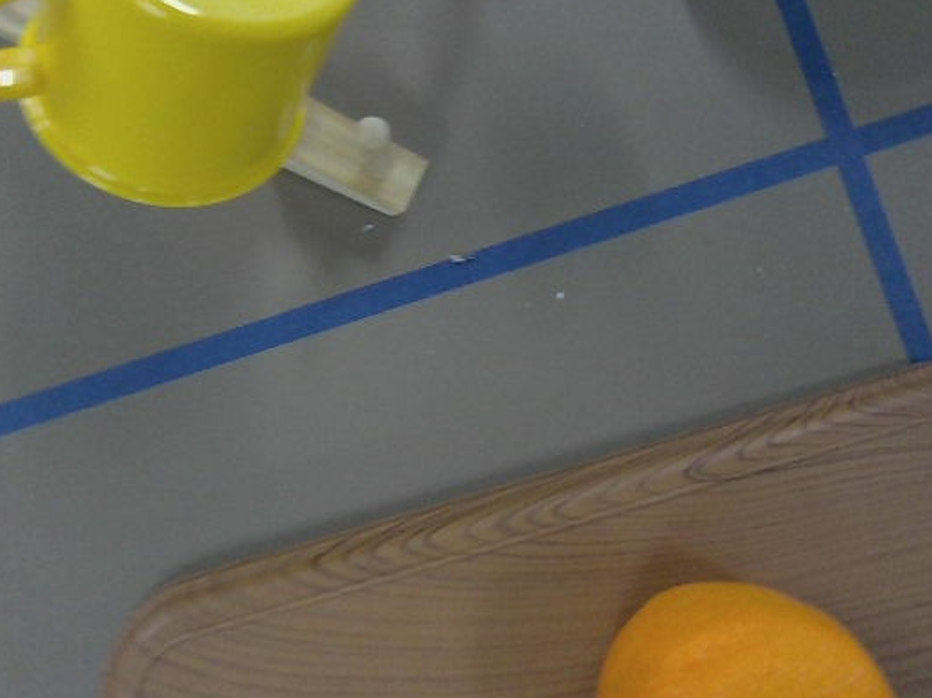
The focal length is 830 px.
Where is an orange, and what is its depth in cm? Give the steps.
Location: (743, 652)
Opposite edges: (615, 639), (857, 639)
Size in the image = 857 - 615 = 242 px
Real size: about 6.2 cm
Depth = focal length * real size / size in the image = 830 * 6.2 / 242 = 21.3 cm
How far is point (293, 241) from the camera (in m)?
0.275
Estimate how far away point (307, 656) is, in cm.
24.7
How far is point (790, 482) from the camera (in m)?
0.255
